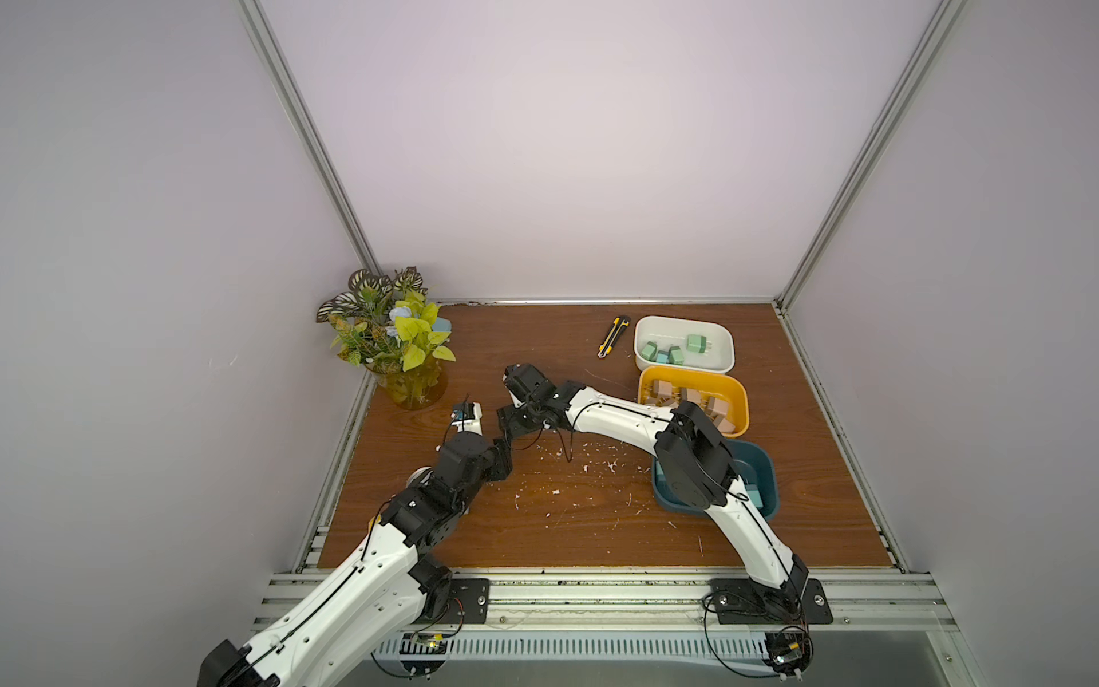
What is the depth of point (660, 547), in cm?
81.1
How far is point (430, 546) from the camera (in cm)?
55.8
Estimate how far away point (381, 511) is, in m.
0.556
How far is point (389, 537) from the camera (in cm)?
53.2
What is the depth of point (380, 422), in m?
0.992
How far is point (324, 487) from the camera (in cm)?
94.5
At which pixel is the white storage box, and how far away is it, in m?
(678, 343), 1.111 m
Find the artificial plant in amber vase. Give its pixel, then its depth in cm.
(400, 334), 81.9 cm
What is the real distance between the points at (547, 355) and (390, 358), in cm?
39.0
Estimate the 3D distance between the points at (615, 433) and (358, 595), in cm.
38.2
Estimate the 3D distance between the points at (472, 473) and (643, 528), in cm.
41.0
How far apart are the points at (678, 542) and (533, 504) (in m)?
0.299
